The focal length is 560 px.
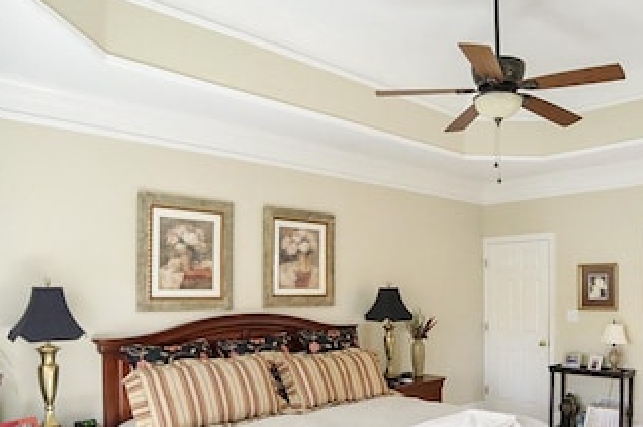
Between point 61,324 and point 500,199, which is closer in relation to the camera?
point 61,324

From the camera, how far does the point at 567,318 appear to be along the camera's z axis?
17.7ft

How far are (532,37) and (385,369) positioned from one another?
304cm

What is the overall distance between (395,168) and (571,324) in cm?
240

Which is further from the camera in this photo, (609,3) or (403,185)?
(403,185)

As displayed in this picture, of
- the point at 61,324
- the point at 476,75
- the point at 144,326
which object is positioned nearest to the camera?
the point at 476,75

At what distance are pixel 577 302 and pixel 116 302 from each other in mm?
4187

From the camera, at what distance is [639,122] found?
14.6ft

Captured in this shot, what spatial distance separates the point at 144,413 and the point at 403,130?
9.40ft

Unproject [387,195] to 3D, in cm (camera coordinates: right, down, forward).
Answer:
(66, -15, 540)

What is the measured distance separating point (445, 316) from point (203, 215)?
280 cm

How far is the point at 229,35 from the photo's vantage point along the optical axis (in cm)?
377

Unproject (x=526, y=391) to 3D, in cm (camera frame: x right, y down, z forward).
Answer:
(221, 191, 558)

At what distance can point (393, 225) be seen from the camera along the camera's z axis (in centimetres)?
541

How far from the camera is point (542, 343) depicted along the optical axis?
18.1 ft

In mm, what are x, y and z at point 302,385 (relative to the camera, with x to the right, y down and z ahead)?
(-120, 1204, 3837)

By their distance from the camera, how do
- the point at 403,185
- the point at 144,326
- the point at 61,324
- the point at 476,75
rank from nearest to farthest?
the point at 476,75 → the point at 61,324 → the point at 144,326 → the point at 403,185

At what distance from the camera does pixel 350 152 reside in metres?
5.09

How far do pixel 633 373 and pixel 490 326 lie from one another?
1655mm

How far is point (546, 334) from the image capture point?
217 inches

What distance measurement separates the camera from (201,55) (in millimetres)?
3683

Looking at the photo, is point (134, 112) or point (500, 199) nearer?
point (134, 112)

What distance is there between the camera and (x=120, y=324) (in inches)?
152
